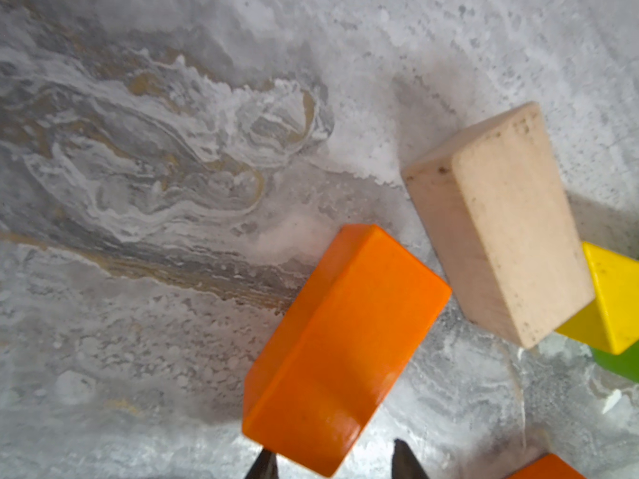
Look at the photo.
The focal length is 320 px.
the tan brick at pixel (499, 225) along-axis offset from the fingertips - 1.8 cm
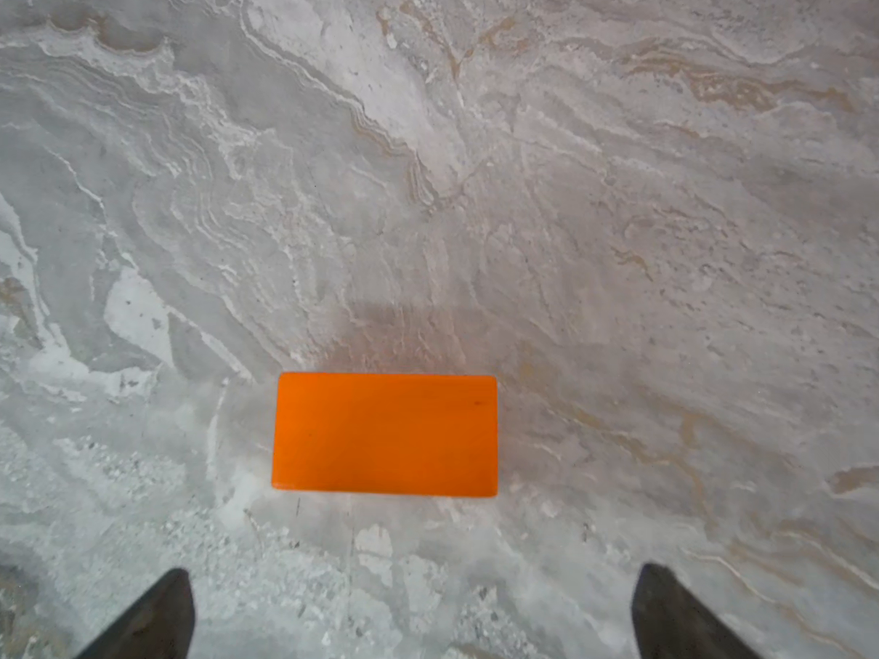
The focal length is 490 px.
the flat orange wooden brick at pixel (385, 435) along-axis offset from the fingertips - 4.0 cm
